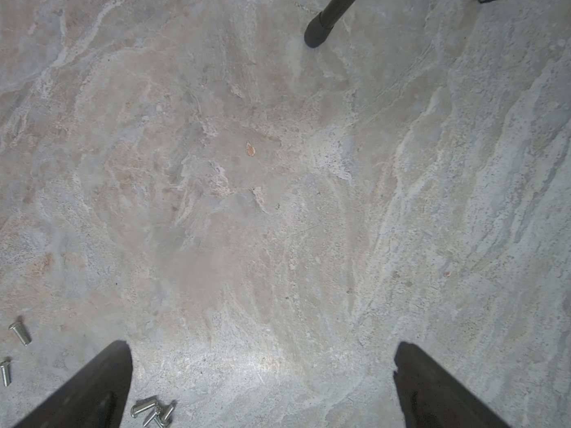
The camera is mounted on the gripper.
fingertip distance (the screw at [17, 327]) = 0.301 m.
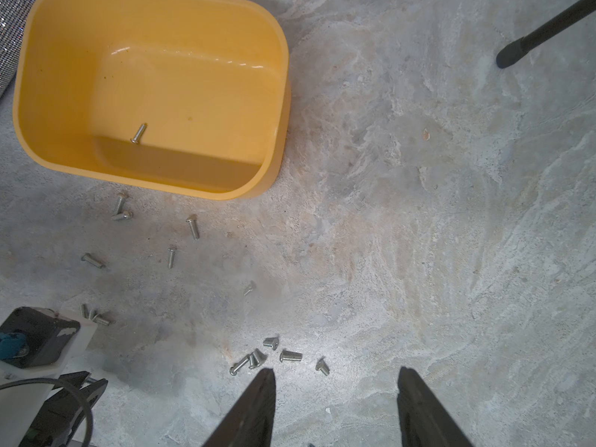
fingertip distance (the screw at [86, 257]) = 0.357 m.
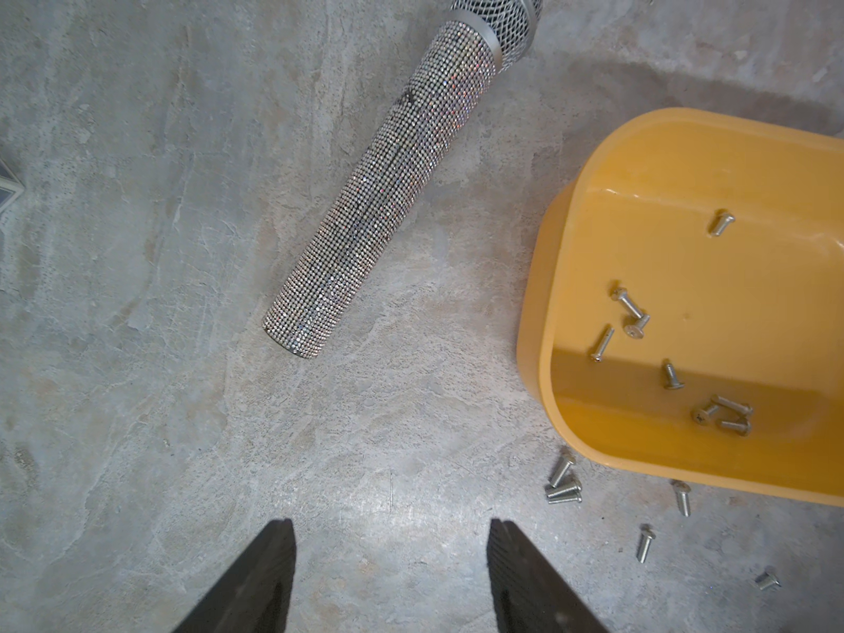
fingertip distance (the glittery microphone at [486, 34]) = 0.212 m.
